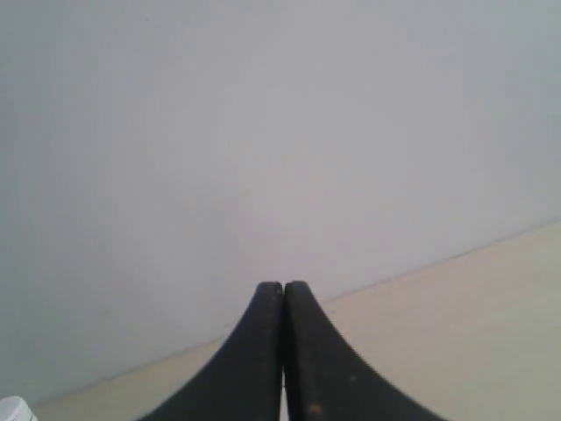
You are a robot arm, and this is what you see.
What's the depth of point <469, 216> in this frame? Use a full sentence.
The camera sees point <469, 216> at a depth of 64.5cm.
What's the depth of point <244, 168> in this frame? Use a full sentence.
By my estimate, point <244, 168> is 63.4cm from the camera.
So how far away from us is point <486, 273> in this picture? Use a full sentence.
By my estimate, point <486, 273> is 59.9cm from the camera.
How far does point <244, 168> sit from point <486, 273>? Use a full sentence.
The distance separating point <486, 273> and point <244, 168> is roughly 36.7cm.
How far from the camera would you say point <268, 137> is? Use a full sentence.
From where the picture was taken, point <268, 137> is about 61.8cm away.
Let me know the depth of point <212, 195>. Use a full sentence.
The depth at point <212, 195> is 64.9cm.
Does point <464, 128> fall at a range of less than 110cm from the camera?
yes
